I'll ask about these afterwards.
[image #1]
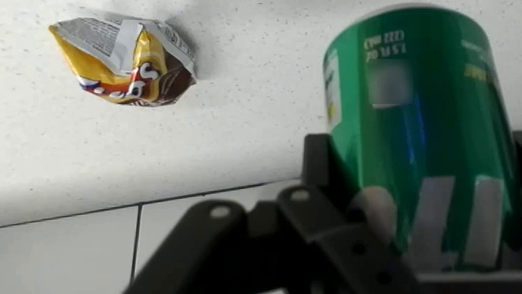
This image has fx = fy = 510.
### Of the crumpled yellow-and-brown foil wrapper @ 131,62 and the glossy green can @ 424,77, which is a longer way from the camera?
The crumpled yellow-and-brown foil wrapper.

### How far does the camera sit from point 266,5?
Roughly 439 mm.

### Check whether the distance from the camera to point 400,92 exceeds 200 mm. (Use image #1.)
No.

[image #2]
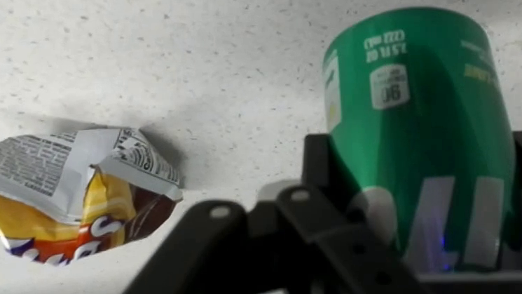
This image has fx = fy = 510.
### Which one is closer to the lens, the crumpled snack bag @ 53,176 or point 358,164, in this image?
Point 358,164.

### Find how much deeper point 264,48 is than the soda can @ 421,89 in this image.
Roughly 140 mm.

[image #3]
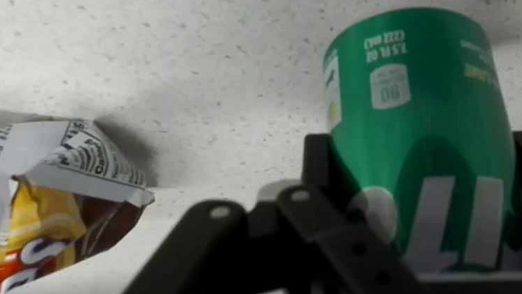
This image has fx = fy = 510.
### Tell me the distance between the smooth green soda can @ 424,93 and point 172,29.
Roughly 119 mm.

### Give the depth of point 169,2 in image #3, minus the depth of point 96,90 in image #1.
-198 mm.

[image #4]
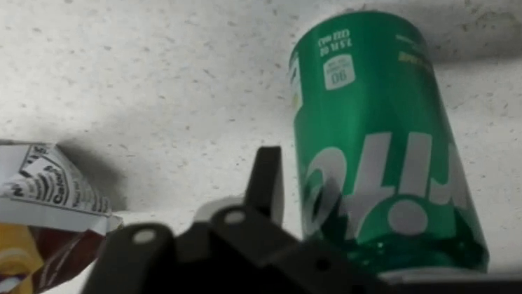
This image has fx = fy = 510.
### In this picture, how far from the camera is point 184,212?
Roughly 323 mm.

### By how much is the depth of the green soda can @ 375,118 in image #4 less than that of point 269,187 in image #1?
514 mm.

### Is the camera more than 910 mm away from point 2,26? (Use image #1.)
No.

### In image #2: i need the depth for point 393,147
Roughly 129 mm.

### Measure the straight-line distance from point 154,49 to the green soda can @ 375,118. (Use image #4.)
Roughly 94 mm.

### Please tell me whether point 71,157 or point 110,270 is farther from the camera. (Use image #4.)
Point 71,157.

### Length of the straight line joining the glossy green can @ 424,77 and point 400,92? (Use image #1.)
Roughly 8 mm.

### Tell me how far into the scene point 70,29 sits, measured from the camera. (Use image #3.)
Roughly 213 mm.

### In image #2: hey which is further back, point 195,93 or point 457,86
Point 195,93.

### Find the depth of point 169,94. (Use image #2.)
Roughly 302 mm.

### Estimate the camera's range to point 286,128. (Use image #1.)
Roughly 581 mm.

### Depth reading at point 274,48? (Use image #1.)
Roughly 479 mm.

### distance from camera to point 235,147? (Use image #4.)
Roughly 264 mm.

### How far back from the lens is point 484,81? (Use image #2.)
Roughly 138 mm.

